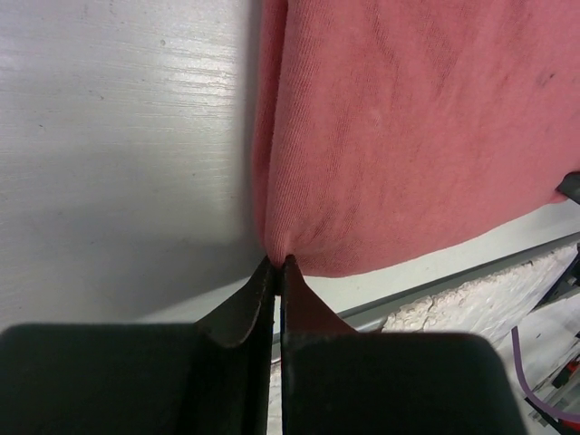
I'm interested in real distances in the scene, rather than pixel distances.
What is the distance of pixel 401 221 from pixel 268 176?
0.073m

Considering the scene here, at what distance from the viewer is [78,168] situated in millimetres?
94

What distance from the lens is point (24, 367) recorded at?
0.032 m

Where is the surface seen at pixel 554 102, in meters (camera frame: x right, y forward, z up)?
(0.131, 0.177, 0.060)

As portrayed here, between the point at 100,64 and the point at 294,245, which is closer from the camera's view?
the point at 100,64

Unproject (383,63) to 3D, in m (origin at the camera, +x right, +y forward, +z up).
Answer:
(0.029, 0.114, 0.051)

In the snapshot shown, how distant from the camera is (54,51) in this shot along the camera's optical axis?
3.08 inches

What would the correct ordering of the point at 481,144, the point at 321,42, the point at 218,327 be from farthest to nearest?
1. the point at 481,144
2. the point at 321,42
3. the point at 218,327

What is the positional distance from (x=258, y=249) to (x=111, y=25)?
0.090 m

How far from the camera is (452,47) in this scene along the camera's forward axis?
0.124 meters

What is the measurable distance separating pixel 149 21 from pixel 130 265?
75 millimetres

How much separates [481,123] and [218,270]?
131 mm

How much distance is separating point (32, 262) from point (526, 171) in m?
0.237

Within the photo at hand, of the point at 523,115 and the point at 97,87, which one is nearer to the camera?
the point at 97,87

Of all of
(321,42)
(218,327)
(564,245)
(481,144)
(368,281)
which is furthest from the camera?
(564,245)

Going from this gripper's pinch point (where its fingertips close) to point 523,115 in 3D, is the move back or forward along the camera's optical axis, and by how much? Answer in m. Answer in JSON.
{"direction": "forward", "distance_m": 0.022}

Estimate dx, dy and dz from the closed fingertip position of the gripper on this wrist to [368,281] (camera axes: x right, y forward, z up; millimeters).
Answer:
(49, 53, -10)

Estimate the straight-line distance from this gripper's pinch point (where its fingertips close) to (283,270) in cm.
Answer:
1.9

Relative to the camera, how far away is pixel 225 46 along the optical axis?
9.5 centimetres

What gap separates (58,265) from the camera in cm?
10.6

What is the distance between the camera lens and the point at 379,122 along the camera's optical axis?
12.7cm

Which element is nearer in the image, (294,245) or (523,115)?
(294,245)

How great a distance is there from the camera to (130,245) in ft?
0.374

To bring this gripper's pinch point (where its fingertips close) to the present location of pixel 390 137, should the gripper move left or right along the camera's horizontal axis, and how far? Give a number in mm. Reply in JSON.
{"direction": "right", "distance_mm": 44}

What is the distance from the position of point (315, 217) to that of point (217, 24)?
0.071 meters

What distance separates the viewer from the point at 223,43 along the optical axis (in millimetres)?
94

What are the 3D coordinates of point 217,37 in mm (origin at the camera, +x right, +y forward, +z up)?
(-21, 93, 48)
